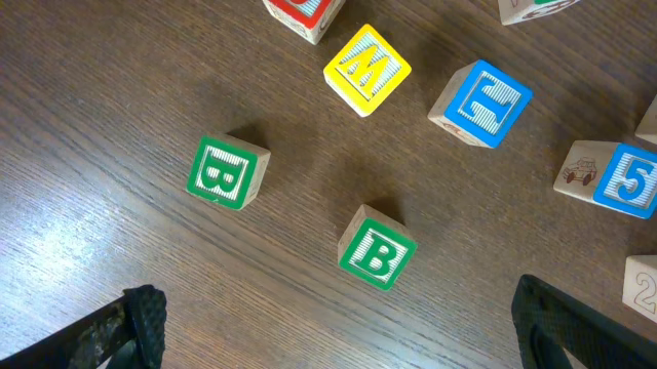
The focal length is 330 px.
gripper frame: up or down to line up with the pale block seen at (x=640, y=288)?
down
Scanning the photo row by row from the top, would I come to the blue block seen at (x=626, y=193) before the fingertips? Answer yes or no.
yes
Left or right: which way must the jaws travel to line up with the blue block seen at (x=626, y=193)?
right
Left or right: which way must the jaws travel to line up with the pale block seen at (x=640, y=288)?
right
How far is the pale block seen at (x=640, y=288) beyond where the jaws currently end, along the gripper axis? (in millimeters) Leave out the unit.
71
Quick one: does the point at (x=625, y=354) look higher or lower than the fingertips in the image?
lower
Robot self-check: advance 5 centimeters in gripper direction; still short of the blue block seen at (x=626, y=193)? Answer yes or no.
yes
